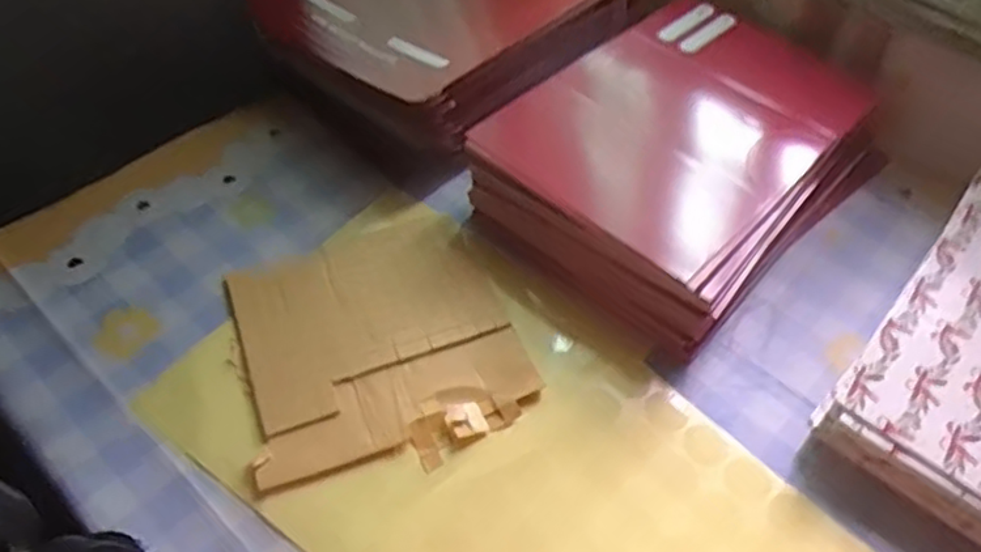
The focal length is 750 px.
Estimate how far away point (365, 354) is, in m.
0.444
